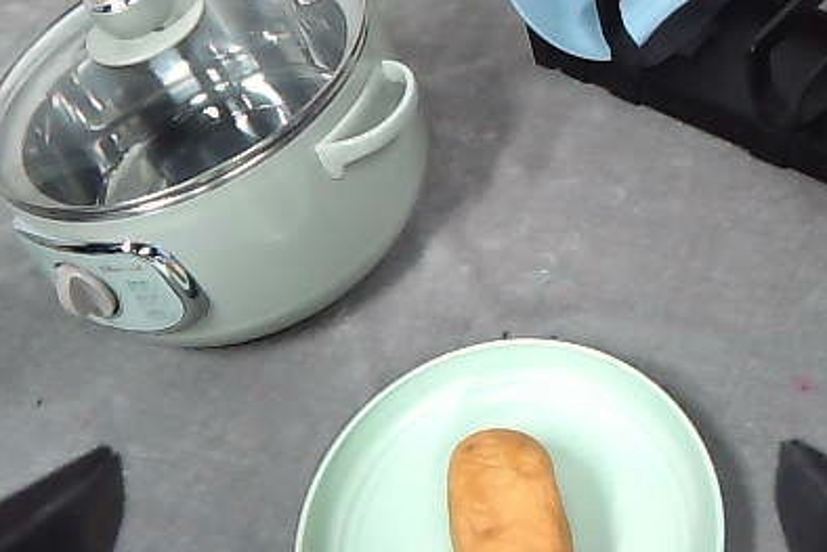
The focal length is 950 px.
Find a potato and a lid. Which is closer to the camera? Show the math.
Potato: pixel (509, 521), depth ≈ 40.7 cm
Lid: pixel (108, 97), depth ≈ 61.6 cm
Compare the depths: 40.7 < 61.6
Closer to the camera: potato
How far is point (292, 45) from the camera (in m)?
0.61
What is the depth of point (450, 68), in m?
0.71
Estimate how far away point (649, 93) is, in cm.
61.7
